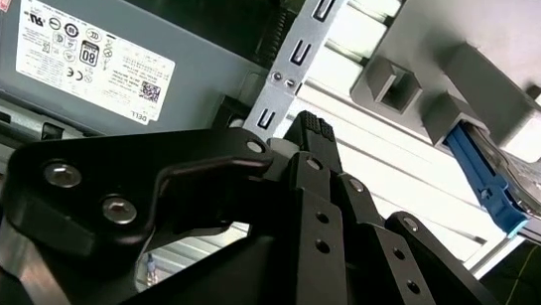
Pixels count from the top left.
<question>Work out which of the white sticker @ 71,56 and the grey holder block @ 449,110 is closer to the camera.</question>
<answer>white sticker</answer>
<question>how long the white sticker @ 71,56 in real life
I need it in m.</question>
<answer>0.08</answer>
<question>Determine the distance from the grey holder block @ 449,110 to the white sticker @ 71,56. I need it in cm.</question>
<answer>29</answer>
